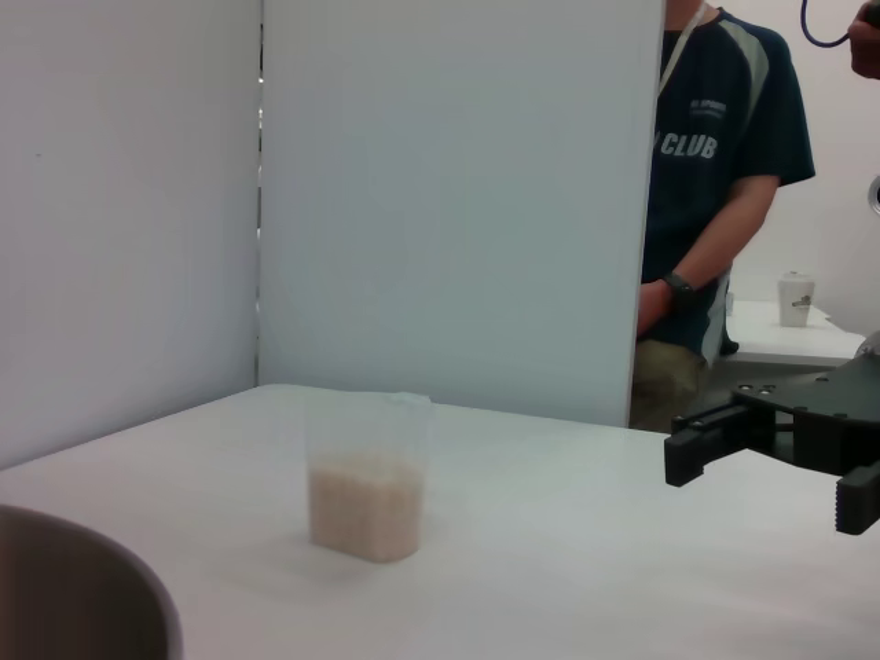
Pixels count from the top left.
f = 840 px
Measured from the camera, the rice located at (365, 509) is 43.4 centimeters away.
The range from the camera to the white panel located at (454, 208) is 79.6 centimeters.
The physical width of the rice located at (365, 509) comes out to 6.0 centimeters.
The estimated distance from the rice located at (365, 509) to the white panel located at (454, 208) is 42.2 centimeters.
